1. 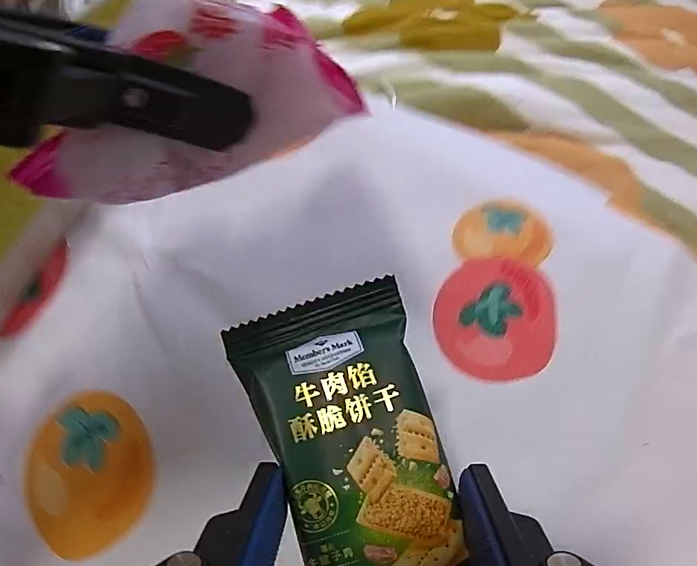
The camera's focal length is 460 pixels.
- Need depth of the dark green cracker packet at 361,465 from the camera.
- 11.4 cm, roughly.
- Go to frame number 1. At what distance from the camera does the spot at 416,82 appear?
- Maybe 54.2 cm.
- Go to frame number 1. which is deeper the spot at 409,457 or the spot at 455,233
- I think the spot at 455,233.
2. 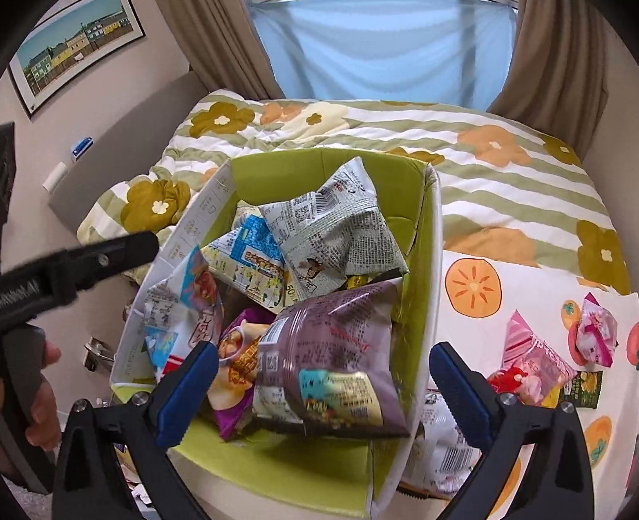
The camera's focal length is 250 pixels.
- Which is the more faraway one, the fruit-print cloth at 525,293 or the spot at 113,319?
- Looks like the spot at 113,319.
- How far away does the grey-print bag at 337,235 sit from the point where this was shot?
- Somewhere near 20.0 cm.
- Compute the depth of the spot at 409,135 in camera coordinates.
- It's 77.6 cm away.
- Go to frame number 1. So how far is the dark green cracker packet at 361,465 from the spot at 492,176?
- Best guess: 18.3 cm.
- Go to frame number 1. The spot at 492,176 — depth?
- Maybe 24.1 cm.
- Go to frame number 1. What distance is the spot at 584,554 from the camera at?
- The spot at 584,554 sits about 14.0 cm away.
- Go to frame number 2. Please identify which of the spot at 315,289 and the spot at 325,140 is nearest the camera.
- The spot at 315,289 is closer to the camera.
